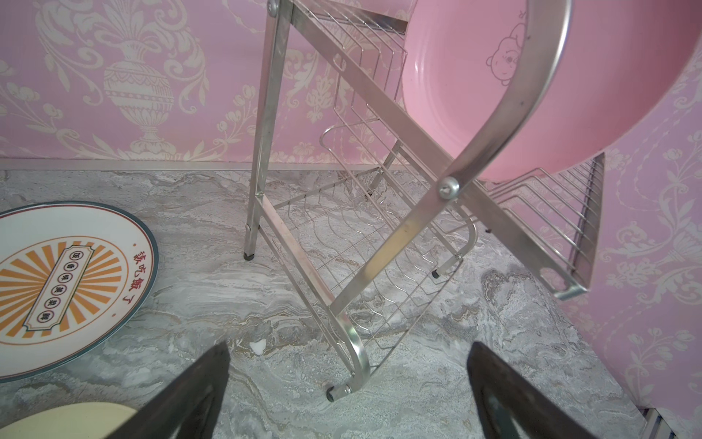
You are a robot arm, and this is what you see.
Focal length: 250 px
Query: The pink plate at (630, 43) vs the cream plate at (79, 253), closer to tool tip?
Result: pink plate
Query: how far to the dish rack at (371, 240) from the fingertips
I need it in inches. Number only.
Result: 17.2
